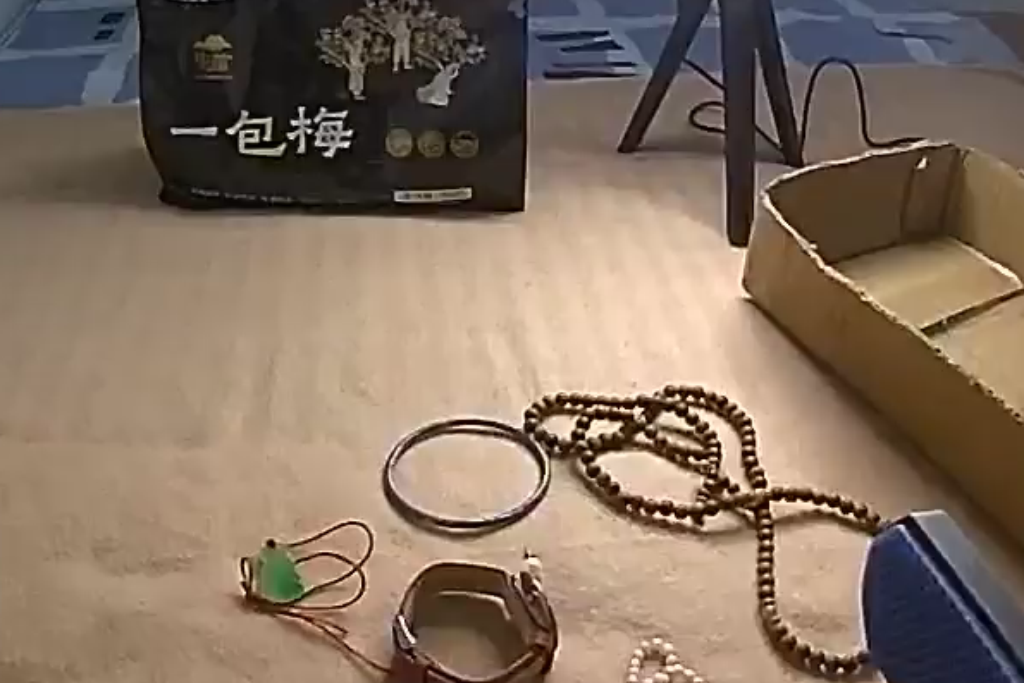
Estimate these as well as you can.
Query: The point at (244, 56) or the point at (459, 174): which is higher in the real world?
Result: The point at (244, 56)
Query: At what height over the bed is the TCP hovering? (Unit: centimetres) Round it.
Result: 23 centimeters
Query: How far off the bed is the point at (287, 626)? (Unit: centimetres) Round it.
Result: 0 centimeters
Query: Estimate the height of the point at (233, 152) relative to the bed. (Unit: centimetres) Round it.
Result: 4 centimeters
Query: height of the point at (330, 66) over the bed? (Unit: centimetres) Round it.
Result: 9 centimeters
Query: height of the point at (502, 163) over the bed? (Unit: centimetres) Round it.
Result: 3 centimeters
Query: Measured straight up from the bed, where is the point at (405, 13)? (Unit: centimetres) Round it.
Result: 12 centimeters
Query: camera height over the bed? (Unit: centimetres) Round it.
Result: 32 centimeters
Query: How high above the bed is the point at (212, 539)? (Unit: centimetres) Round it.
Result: 0 centimeters
